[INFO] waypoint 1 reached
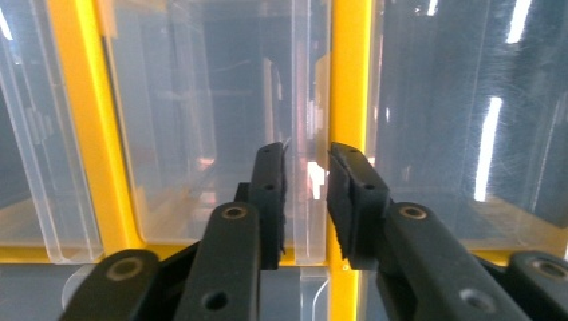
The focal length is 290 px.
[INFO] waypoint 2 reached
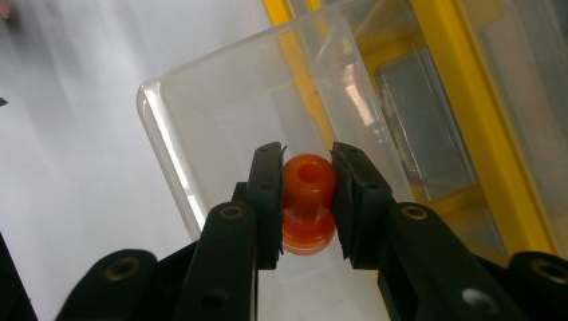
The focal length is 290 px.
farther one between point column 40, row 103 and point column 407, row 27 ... point column 40, row 103
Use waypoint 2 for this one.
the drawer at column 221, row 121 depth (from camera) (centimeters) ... 30
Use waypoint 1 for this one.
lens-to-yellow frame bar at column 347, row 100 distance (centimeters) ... 9
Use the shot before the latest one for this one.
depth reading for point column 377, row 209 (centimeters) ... 8
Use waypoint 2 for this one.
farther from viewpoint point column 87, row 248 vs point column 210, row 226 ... point column 87, row 248
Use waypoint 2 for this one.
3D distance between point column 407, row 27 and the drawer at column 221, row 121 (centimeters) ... 19
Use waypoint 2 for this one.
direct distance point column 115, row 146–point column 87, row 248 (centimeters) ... 10
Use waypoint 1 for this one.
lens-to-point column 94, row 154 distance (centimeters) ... 11
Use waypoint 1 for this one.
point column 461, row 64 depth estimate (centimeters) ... 16
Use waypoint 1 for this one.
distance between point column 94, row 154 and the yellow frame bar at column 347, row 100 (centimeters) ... 10
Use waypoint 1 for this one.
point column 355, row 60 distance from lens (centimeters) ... 9
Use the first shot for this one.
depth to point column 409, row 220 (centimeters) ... 7
